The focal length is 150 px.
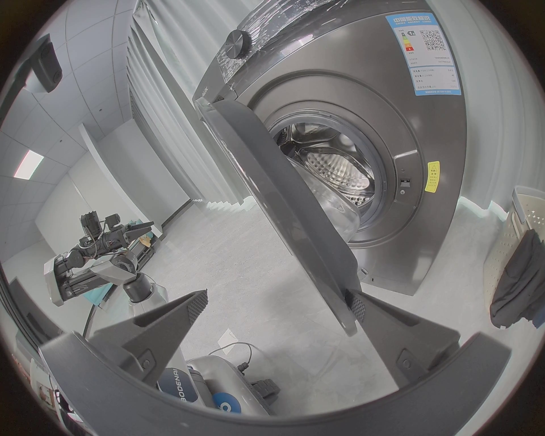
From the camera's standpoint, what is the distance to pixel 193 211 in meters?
2.788

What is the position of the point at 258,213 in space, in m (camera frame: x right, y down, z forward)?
(-0.129, -0.047, 1.383)

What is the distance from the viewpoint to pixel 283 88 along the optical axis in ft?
0.682

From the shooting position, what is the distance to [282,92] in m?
0.217

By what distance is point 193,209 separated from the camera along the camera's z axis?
9.459 feet

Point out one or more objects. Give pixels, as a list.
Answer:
- basket (525,219)

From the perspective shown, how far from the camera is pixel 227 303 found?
75.0 cm

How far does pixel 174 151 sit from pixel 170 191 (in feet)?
4.779

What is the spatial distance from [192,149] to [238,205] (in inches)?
32.94

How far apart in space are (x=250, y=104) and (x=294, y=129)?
37.3cm

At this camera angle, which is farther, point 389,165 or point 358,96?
point 389,165

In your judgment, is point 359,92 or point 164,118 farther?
point 164,118

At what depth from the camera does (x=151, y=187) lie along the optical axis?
100.85 inches

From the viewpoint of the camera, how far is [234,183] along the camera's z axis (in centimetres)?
146.7

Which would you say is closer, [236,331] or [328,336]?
[328,336]

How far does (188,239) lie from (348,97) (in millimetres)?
2043

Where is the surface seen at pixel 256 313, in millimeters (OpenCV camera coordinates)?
(-78, 455, 631)

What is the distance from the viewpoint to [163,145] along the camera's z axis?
1813 mm
